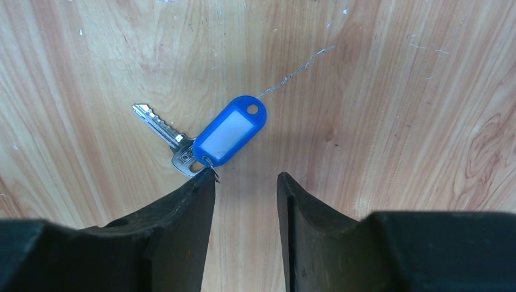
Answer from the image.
Robot, is the blue tag near 239,121 under 0.016 m from your finger tips?
A. No
B. Yes
A.
Give me the fingertip distance to the silver key near 179,143.
A. 0.041 m
B. 0.017 m
C. 0.064 m
D. 0.026 m
A.
